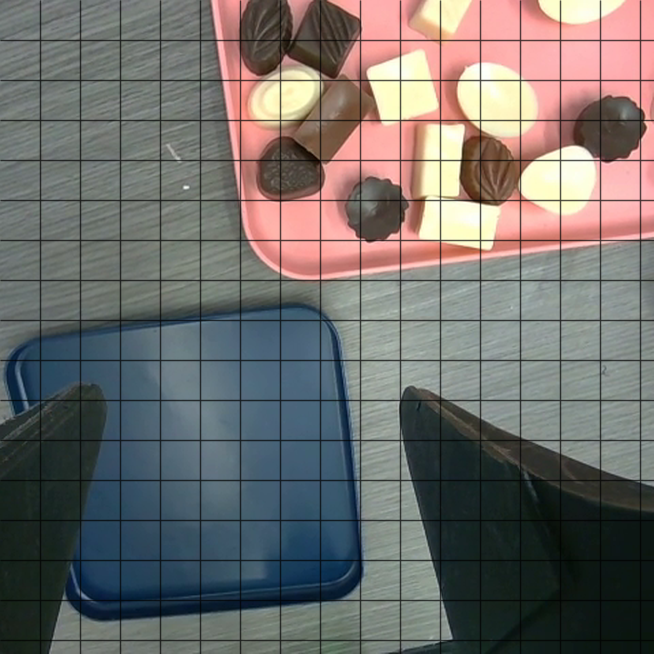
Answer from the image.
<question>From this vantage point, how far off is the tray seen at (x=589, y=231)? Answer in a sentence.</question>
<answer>The camera is separated from the tray seen at (x=589, y=231) by 10.5 inches.</answer>
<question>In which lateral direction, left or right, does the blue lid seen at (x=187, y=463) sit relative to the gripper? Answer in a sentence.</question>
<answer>From the hand's current position, the blue lid seen at (x=187, y=463) is to the left.</answer>
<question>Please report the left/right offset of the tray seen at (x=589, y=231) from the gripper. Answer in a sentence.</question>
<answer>I need to move sideways to line up with the tray seen at (x=589, y=231), and the move is 6.7 inches to the right.</answer>
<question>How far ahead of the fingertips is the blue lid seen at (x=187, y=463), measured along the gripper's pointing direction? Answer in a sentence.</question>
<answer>Counting only the direction the gripper points, the blue lid seen at (x=187, y=463) is ahead of the jaw tips by 2.3 inches.</answer>
